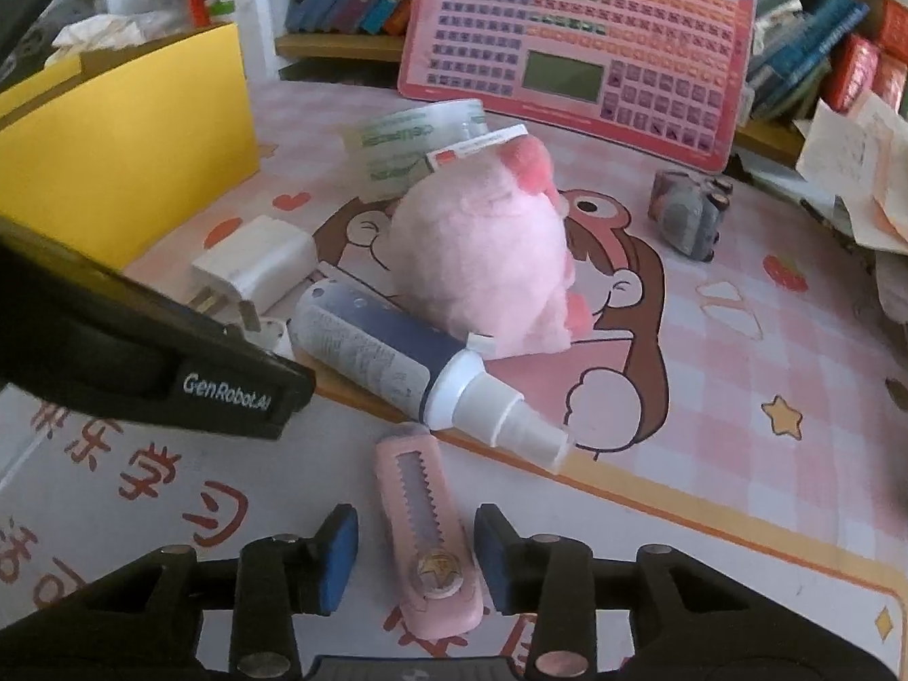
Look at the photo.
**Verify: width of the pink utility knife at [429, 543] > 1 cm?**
Yes.

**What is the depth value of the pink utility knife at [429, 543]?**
Looks like 140 mm.

